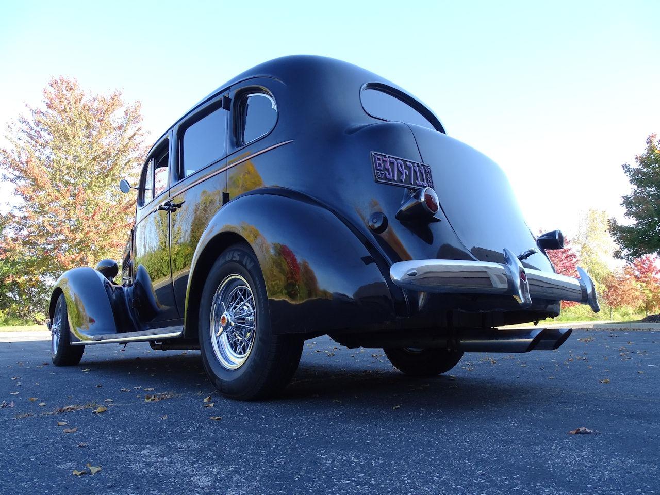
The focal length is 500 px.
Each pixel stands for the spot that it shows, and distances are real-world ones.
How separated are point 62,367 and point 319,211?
4025 millimetres

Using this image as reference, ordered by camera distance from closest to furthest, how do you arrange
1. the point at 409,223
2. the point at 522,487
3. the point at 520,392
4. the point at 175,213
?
the point at 522,487, the point at 409,223, the point at 520,392, the point at 175,213

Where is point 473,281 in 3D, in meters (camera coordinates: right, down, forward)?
(0.68, 0.16, 2.33)

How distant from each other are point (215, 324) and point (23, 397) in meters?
1.43

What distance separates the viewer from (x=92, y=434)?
7.22 ft

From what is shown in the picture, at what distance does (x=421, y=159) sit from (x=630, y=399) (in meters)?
1.89

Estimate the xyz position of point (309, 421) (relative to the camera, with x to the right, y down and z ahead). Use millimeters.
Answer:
(-97, 830, 2371)

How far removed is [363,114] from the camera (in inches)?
127

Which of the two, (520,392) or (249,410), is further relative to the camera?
(520,392)

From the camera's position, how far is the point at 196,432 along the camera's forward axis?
7.23ft

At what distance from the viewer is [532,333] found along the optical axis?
8.50 feet

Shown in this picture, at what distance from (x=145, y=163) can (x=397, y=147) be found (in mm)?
3469

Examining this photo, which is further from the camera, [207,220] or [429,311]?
[207,220]

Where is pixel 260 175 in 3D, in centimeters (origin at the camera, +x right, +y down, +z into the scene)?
(-45, -46, 317)

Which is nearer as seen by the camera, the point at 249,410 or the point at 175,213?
the point at 249,410

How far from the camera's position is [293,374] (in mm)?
2812

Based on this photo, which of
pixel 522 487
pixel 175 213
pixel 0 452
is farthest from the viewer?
pixel 175 213

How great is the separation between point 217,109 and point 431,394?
2631mm

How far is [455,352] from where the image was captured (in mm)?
3982

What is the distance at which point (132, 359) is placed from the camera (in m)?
6.20

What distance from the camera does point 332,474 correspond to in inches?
63.6

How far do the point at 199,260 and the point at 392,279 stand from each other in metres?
1.49

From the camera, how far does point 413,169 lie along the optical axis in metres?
2.71
